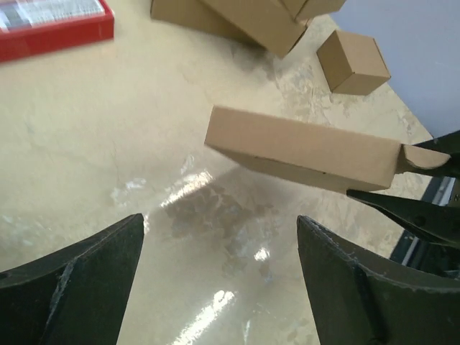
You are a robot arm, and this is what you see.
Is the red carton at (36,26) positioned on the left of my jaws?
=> yes
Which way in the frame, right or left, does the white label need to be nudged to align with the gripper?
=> right
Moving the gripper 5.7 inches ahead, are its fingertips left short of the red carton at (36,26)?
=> yes
